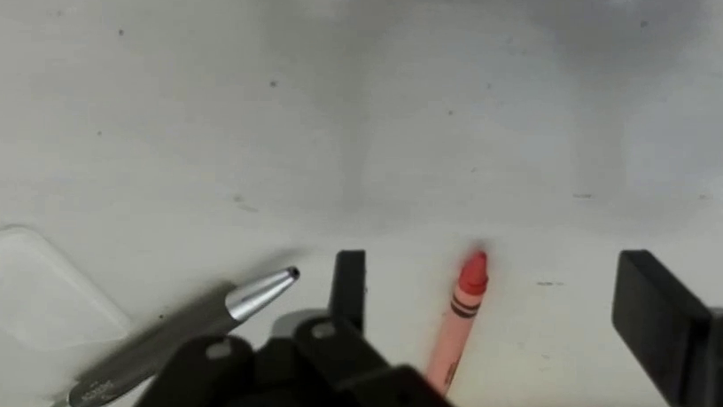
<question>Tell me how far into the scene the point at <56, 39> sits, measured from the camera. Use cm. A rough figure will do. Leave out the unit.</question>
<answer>13</answer>
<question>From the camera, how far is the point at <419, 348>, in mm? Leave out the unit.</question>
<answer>218</answer>
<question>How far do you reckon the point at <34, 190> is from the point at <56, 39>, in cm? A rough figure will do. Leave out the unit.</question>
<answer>5</answer>
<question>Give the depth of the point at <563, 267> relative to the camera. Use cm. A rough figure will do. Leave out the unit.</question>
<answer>18</answer>
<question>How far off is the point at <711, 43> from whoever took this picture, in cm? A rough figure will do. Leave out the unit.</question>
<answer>13</answer>
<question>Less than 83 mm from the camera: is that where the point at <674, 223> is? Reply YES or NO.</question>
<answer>NO.</answer>
